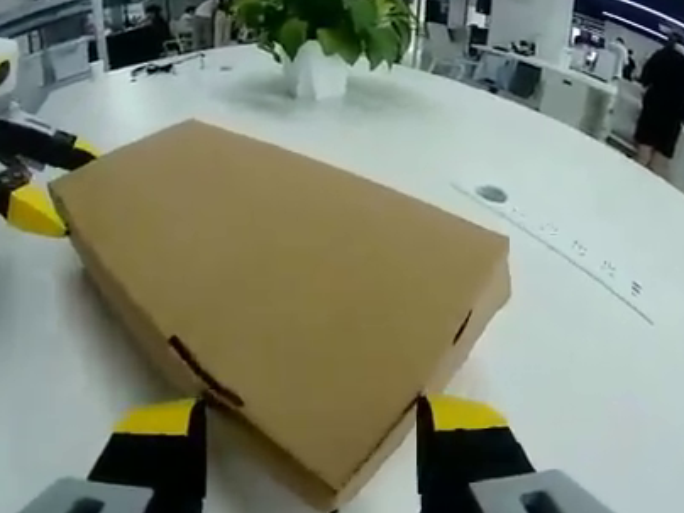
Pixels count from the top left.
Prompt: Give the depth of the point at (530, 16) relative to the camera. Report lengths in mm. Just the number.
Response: 3694

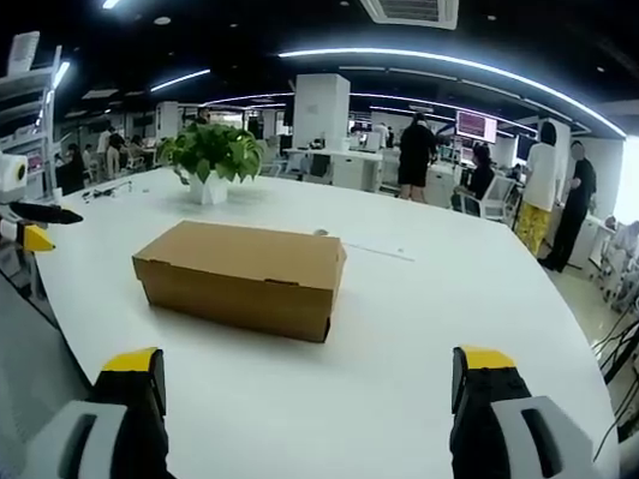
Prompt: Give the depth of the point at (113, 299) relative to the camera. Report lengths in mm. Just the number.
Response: 326

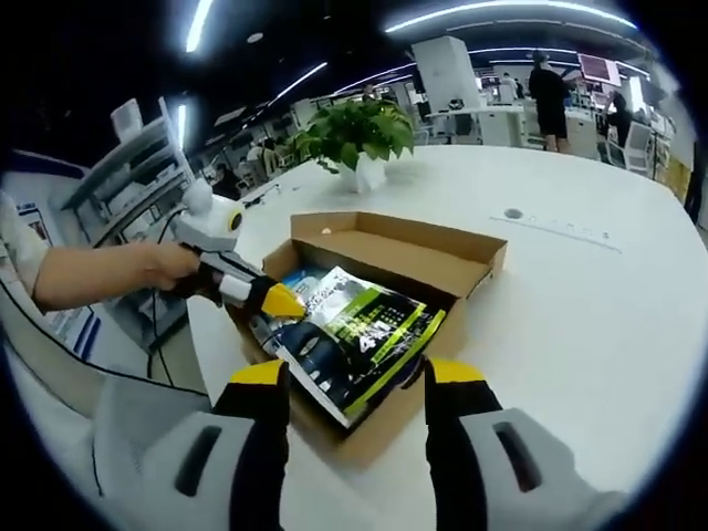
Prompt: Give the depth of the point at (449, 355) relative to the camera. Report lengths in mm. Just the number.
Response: 189

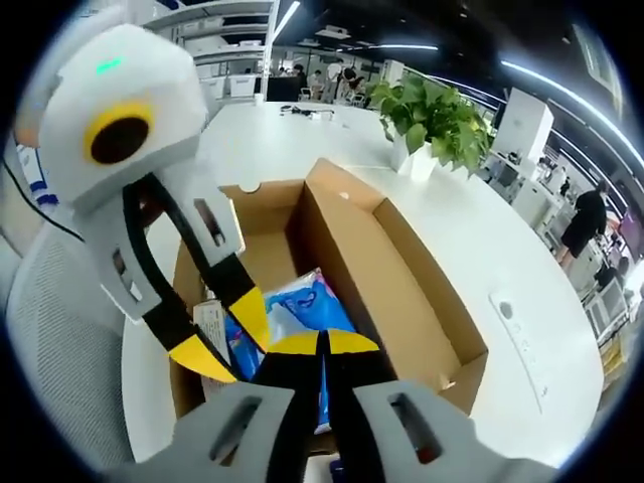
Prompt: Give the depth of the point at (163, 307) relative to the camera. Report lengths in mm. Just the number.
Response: 80

